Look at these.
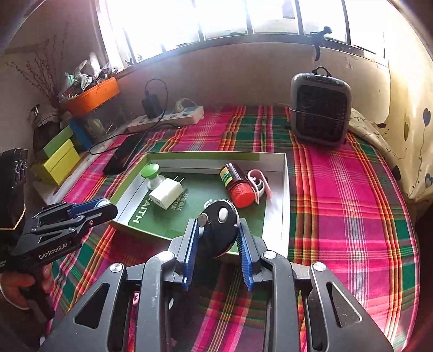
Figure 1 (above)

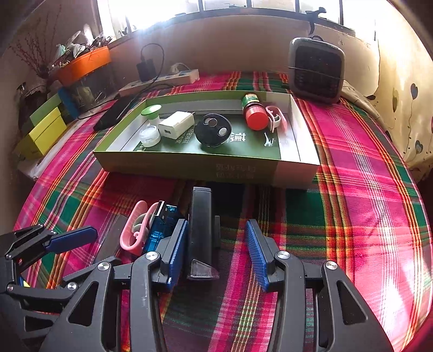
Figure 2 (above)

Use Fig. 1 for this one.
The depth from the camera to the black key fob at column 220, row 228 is 10.7 centimeters.
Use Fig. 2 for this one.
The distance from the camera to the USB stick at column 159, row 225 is 11.4 centimeters.
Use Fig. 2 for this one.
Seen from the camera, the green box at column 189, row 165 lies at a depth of 14.7 centimeters.
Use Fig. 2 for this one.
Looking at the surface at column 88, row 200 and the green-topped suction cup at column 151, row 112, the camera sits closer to the surface at column 88, row 200.
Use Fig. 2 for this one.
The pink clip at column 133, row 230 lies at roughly 12.2 centimeters from the camera.
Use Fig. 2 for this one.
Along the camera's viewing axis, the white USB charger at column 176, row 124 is 19.9 centimeters out.
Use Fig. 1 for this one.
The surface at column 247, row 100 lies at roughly 44.4 centimeters from the camera.
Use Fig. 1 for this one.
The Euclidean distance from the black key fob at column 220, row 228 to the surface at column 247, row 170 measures 15.9 centimeters.
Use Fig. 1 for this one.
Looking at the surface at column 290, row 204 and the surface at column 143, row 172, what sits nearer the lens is the surface at column 290, row 204.
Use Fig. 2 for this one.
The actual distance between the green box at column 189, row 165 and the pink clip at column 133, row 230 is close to 7.5 centimeters.
